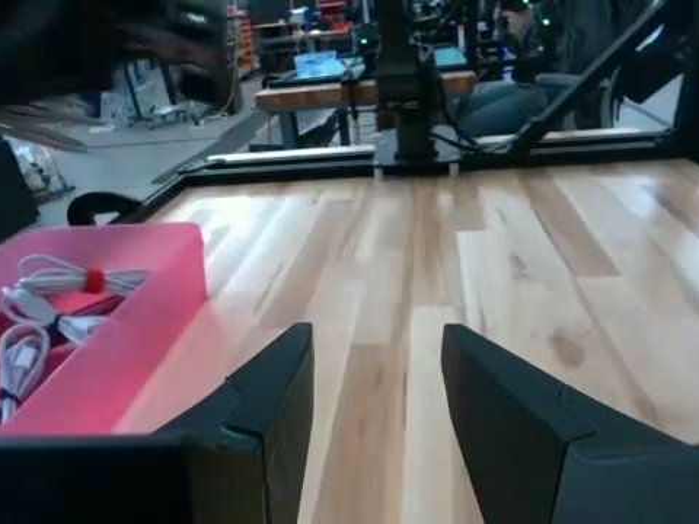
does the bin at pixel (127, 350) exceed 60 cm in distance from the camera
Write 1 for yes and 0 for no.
0
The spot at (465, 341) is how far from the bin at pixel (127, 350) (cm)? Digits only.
27.7
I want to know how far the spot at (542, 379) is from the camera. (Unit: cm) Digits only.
7.9
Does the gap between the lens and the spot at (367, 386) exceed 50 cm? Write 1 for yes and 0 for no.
0
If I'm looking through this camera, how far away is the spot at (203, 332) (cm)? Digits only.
38.1
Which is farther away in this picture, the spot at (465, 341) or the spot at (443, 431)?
spot at (443, 431)
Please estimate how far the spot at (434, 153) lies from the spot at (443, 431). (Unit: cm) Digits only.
48.3
